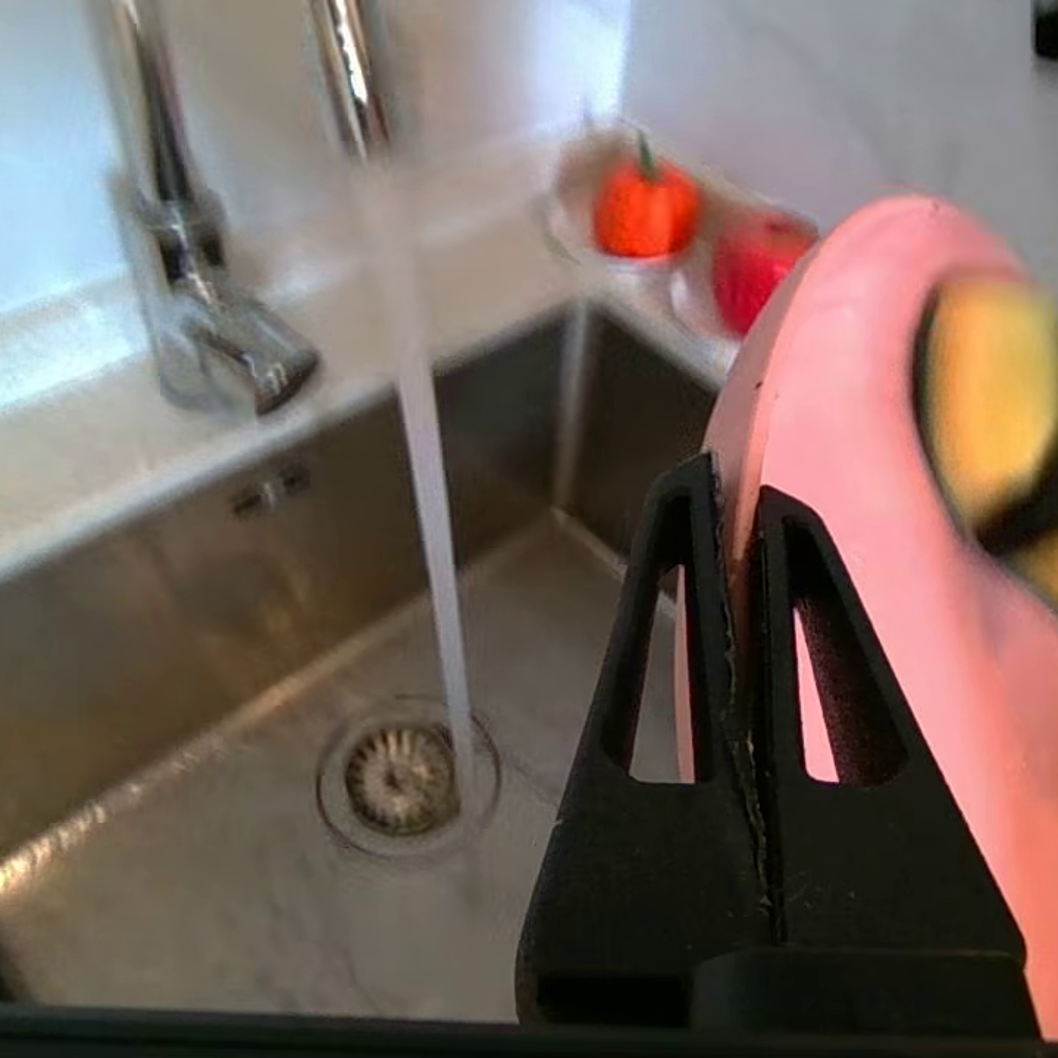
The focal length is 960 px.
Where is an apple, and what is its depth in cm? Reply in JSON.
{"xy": [770, 237], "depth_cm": 59.8}
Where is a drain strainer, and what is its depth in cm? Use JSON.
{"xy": [391, 805], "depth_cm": 65.5}
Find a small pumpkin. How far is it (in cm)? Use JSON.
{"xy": [647, 207], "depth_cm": 65.1}
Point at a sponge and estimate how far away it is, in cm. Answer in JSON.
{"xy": [992, 413], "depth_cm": 21.5}
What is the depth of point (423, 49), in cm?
58.5
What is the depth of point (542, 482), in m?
0.78
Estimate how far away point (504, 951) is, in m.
0.60
